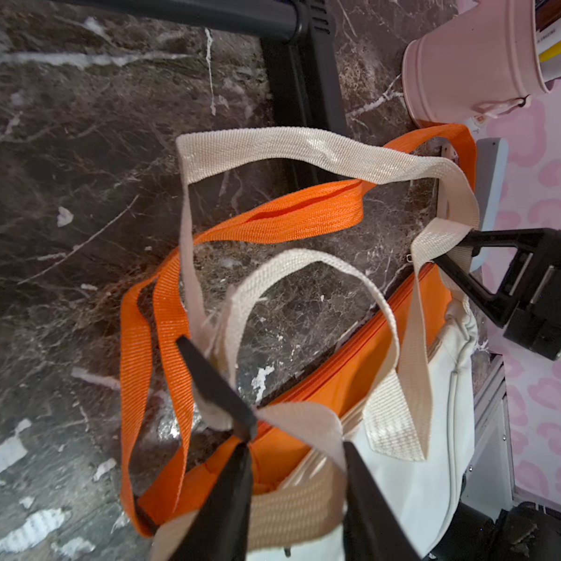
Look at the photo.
Horizontal and vertical move so the jaws point at the strap located at (x=429, y=240)?
Answer:
right by 0.101 meters / up by 0.006 meters
Along the gripper's forward direction, how far do the fingertips have left to the strap located at (x=429, y=240)?
Answer:
0.161 meters
